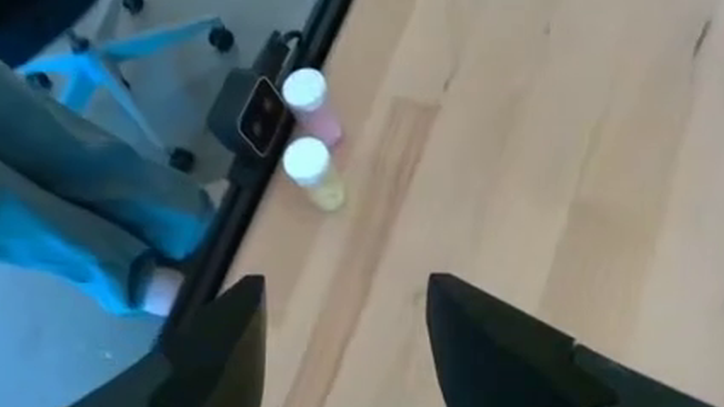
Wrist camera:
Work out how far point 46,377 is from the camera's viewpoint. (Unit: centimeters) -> Approximately 131.3 centimeters
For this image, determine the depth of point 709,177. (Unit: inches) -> Approximately 12.8 inches
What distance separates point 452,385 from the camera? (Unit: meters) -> Approximately 0.104 meters
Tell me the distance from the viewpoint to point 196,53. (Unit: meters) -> Approximately 1.541 meters
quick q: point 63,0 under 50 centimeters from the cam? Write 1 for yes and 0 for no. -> 0
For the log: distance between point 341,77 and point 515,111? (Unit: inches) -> Approximately 4.9 inches
